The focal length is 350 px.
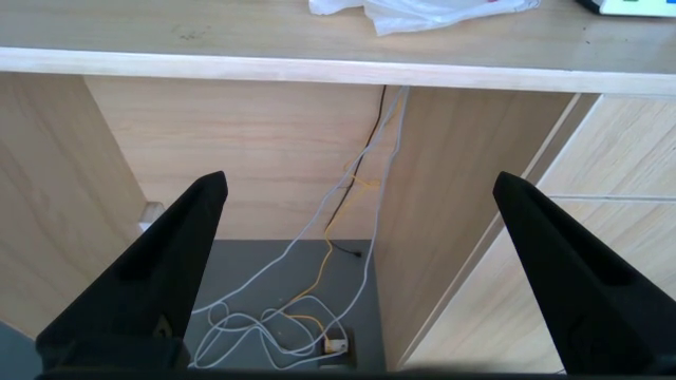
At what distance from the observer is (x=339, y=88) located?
2.689ft

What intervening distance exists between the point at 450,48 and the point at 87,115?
851 mm

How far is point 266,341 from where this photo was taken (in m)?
1.050

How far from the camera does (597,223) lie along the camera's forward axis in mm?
507

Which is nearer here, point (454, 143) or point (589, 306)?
point (589, 306)

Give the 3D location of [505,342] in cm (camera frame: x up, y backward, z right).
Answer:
(-30.0, -71.5, 36.1)

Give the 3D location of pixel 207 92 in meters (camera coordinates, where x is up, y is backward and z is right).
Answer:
(0.251, -0.821, -0.295)

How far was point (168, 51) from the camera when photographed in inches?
10.48

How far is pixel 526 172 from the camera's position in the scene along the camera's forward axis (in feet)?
1.280

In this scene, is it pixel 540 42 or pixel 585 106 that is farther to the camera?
pixel 585 106

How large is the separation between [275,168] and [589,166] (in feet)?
2.506

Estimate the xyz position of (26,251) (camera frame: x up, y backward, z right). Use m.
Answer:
(-0.100, -0.654, -0.572)

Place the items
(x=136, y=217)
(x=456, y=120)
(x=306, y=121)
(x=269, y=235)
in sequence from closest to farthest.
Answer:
(x=456, y=120) → (x=306, y=121) → (x=136, y=217) → (x=269, y=235)

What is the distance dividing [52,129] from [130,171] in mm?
288

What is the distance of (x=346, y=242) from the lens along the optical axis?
124.3 cm

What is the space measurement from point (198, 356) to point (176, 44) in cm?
100.0

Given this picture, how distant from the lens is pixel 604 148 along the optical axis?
373mm

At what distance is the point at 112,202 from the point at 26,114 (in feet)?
1.017

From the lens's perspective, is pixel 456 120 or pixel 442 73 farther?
pixel 456 120

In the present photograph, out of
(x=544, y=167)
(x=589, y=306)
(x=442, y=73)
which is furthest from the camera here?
(x=544, y=167)

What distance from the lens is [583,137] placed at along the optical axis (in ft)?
1.173

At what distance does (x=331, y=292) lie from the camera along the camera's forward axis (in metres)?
1.136

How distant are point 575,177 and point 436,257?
0.907ft
